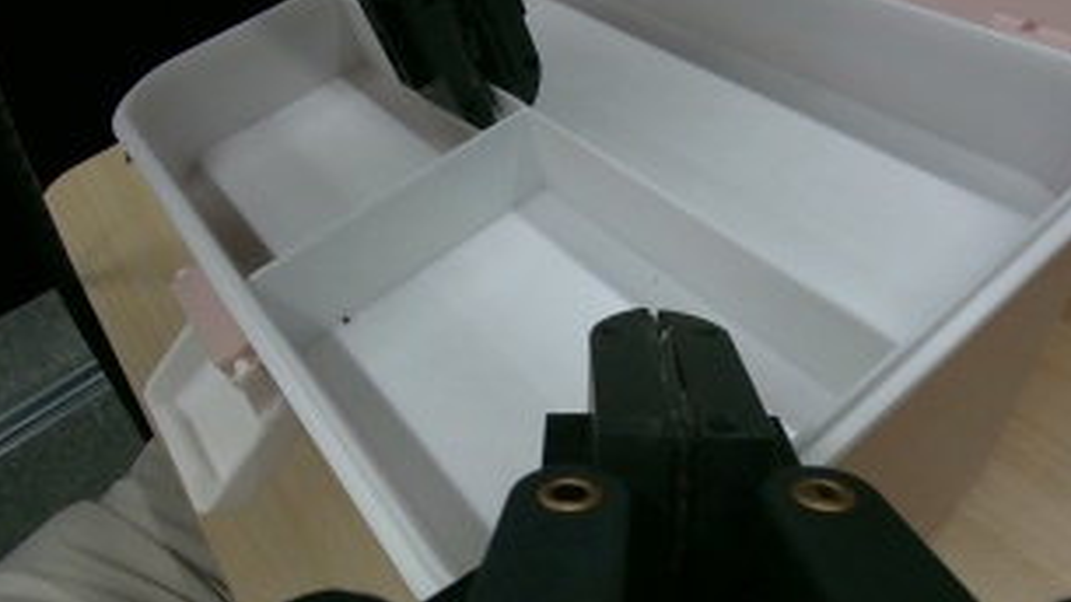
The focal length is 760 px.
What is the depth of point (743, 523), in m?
0.077
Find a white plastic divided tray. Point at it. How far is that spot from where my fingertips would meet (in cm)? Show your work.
Where the fingertips would meet: at (647, 369), depth ≈ 11.2 cm
White plastic divided tray: at (803, 162), depth ≈ 18.2 cm
Forward = object depth - fingertip depth = 18.2 - 11.2 = 7.0 cm
Right of the fingertips ≈ 4.3 cm
Down from the fingertips ≈ -4.5 cm
Distance = √(forward² + right² + down²) = √(7.0² + 4.3² + (-4.5)²) = 9.4 cm
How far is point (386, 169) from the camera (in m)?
0.211
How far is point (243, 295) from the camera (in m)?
0.149
